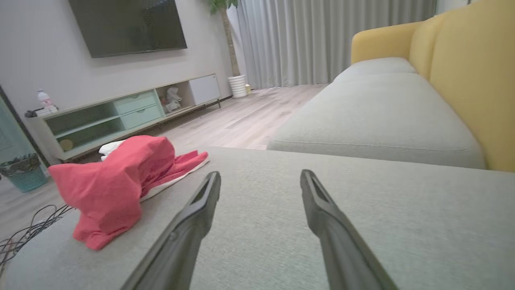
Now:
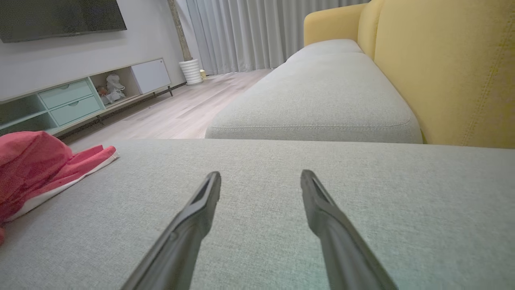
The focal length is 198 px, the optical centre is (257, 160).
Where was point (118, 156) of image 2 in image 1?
[209, 160]
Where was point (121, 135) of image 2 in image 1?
[178, 140]
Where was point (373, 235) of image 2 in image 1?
[449, 236]
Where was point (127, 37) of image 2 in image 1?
[187, 55]
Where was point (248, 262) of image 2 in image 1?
hidden
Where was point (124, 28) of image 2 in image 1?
[185, 47]
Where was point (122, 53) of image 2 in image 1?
[181, 68]
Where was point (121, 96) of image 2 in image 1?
[178, 106]
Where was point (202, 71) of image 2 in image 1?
[247, 86]
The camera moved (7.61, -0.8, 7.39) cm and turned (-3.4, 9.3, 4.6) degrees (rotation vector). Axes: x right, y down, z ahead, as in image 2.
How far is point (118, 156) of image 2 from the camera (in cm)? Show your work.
Same point in image 1: (209, 160)
Lens distortion: small
With the camera's turn undone = (209, 160) rotated by (3.4, -9.3, -4.6) degrees = (173, 153)
Disparity in x = 173 - 118 = 55 px
Pixels from centre = 173 - 257 = -84 px
Depth = (focal length * move right - pixels from centre * move ahead) / disparity = (198 * 7.61 - (-84) * 7.39) / 55 = (1506.78 - (-620.76)) / 55 = 2127.54 / 55 = 38.7 cm
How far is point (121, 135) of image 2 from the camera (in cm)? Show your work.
Same point in image 1: (178, 140)
Lens distortion: small
With the camera's turn undone = (178, 140) rotated by (3.4, -9.3, -4.6) degrees = (135, 134)
Disparity in x = 135 - 121 = 14 px
Pixels from centre = 135 - 257 = -122 px
Depth = (focal length * move right - pixels from centre * move ahead) / disparity = (198 * 7.61 - (-122) * 7.39) / 14 = (1506.78 - (-901.58)) / 14 = 2408.36 / 14 = 172.0 cm
